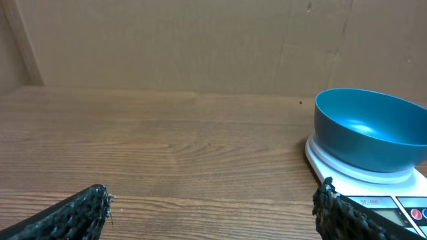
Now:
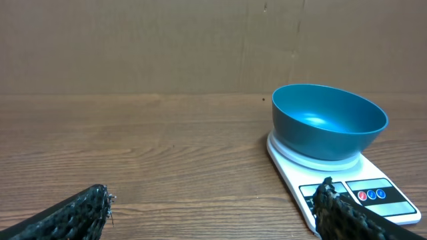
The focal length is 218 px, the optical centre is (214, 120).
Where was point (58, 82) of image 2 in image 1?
[103, 77]
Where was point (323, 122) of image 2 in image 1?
[371, 130]
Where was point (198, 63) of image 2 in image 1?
[235, 63]
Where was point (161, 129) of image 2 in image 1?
[197, 126]
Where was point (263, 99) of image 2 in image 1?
[301, 103]
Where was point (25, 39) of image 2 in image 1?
[79, 37]
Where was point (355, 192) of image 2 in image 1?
[408, 209]
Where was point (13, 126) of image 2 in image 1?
[65, 115]
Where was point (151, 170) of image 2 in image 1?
[187, 166]
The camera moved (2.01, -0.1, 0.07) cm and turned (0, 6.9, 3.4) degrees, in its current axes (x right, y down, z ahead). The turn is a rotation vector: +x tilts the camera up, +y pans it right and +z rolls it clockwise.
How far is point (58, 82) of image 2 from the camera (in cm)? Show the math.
Match in image 1: (103, 77)
Lens distortion: small
Corrected for the turn = (103, 77) rotated by (0, -6.9, -3.4) degrees = (65, 82)
Parallax in x = 65 - 58 = 7 px, too small to triangulate
Estimated depth: about 56.2 cm
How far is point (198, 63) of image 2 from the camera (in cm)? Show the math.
Match in image 1: (235, 63)
Lens distortion: small
Corrected for the turn = (235, 63) rotated by (0, -6.9, -3.4) degrees = (205, 63)
Parallax in x = 205 - 198 = 7 px, too small to triangulate
Estimated depth: about 58.0 cm
